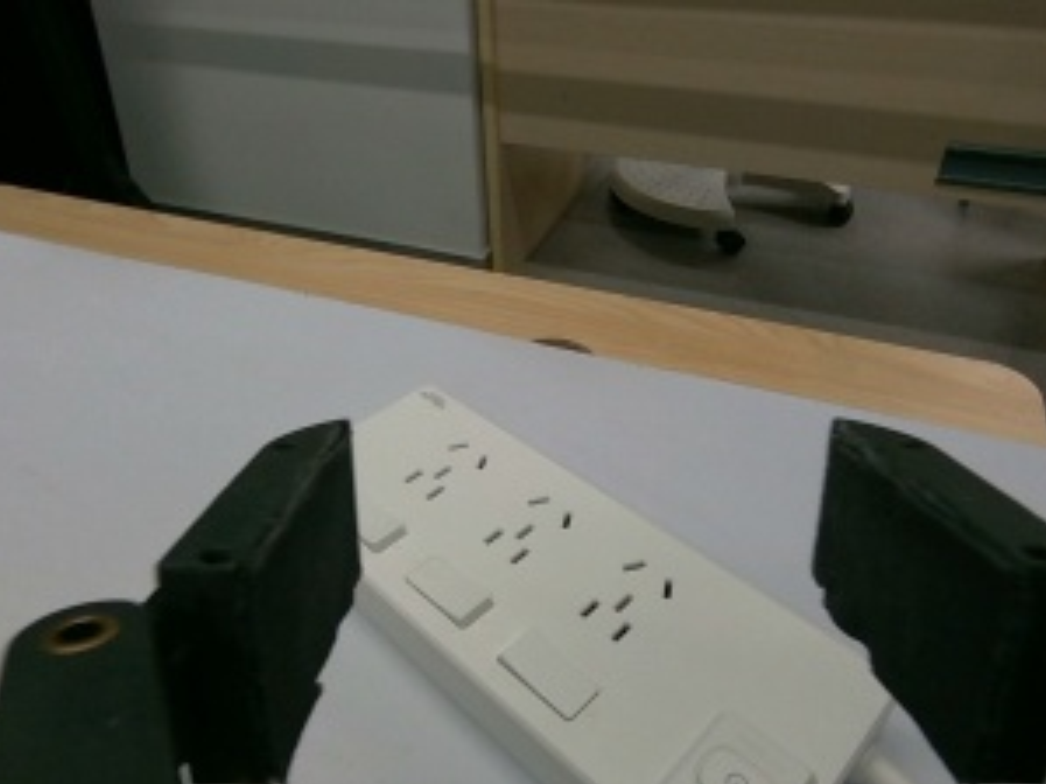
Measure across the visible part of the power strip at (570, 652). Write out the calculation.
Physical size ≈ 8.7 cm
Edge pixels: (510, 749), (650, 527)
Size in pixels = √((650 − 510)² + (749 − 527)²) = 262 px
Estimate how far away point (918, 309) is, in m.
1.579
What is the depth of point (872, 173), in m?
1.293
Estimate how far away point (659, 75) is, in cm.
131.9
